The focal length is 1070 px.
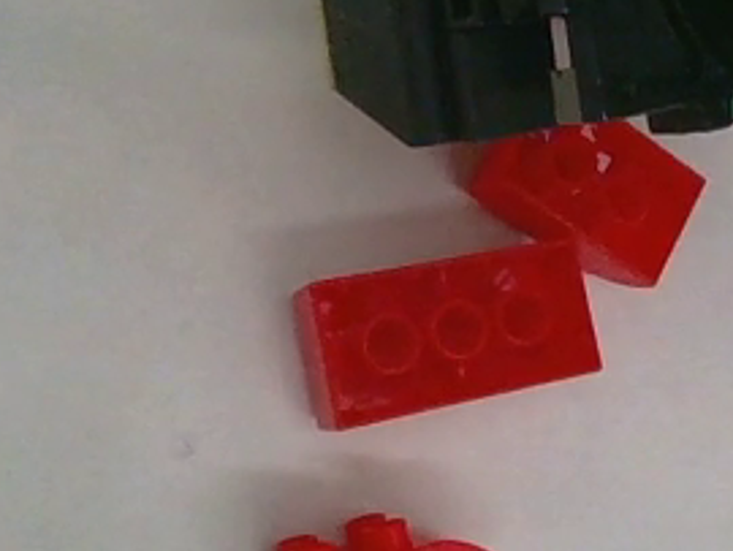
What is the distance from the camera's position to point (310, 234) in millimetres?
250

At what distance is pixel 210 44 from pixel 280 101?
0.021 metres

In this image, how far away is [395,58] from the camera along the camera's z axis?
0.617 ft

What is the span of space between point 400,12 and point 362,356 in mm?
77

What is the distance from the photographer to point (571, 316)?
24.1cm

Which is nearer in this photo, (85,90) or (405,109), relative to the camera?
(405,109)

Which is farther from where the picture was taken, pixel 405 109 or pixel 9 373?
pixel 9 373

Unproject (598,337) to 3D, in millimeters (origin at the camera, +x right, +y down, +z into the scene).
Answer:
(59, 16, 267)

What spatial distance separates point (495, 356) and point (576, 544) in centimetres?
5.6

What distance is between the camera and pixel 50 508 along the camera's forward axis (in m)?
0.228

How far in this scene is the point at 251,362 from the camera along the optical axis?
243mm

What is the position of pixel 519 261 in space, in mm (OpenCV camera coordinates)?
(35, -3, 241)

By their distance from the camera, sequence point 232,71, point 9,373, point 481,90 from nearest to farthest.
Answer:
point 481,90, point 9,373, point 232,71

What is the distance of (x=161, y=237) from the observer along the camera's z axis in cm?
24.1

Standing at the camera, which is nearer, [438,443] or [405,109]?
[405,109]

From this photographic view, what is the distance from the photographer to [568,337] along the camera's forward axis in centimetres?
24.1

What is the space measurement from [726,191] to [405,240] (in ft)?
0.306

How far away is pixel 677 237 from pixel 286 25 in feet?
0.349

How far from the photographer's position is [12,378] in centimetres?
22.9

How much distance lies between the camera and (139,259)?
0.785 ft

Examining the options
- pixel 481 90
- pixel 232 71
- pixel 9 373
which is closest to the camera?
pixel 481 90

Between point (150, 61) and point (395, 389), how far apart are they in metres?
0.093

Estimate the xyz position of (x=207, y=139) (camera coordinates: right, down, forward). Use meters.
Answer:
(-0.036, -0.031, 0.247)
